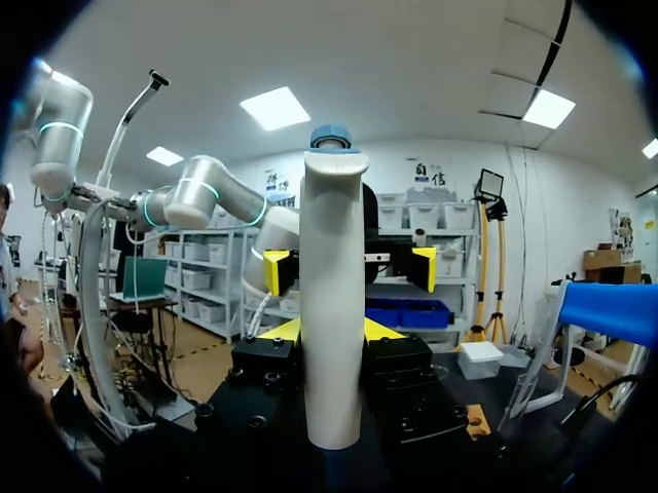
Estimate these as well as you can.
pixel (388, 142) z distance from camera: 2.47m
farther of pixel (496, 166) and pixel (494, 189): pixel (496, 166)
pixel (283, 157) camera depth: 2.94m
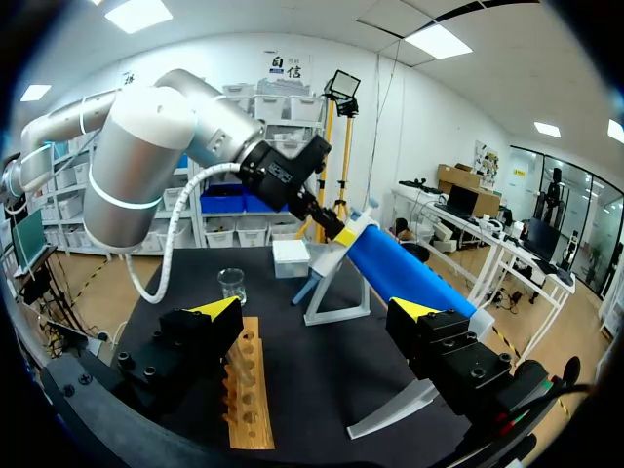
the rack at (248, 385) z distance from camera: 0.21m
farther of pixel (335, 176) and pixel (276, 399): pixel (335, 176)
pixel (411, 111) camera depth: 2.36m
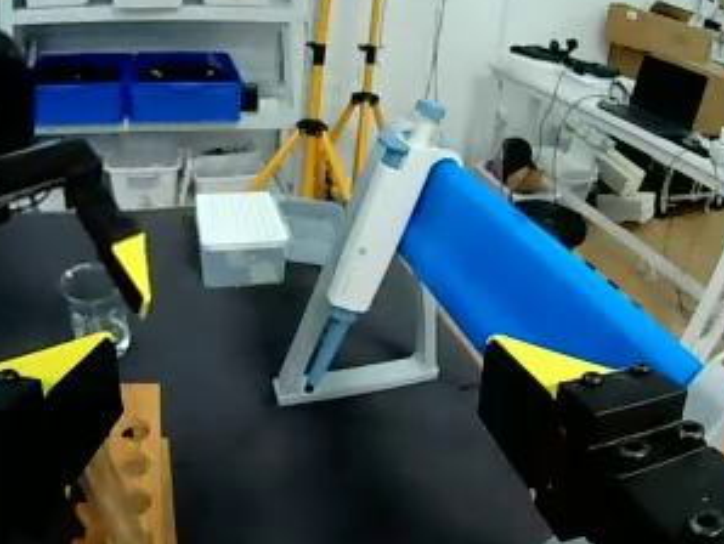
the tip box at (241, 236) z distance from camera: 0.59m
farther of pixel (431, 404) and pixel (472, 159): pixel (472, 159)
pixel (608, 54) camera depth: 2.89m
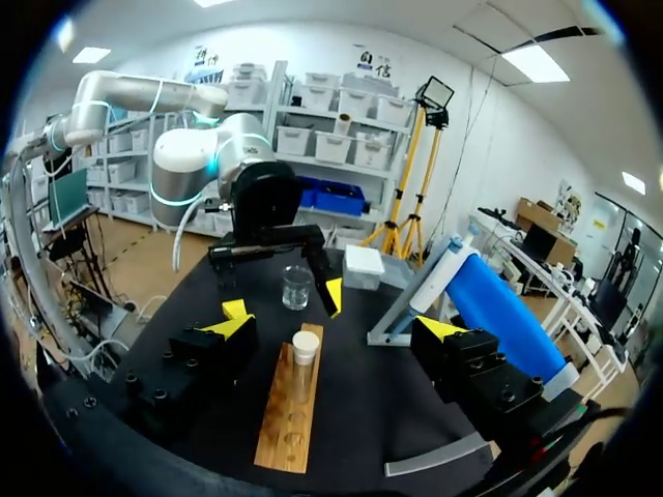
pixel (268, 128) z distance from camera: 1.58m
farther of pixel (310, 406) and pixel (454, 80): pixel (454, 80)
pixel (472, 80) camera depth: 1.68m
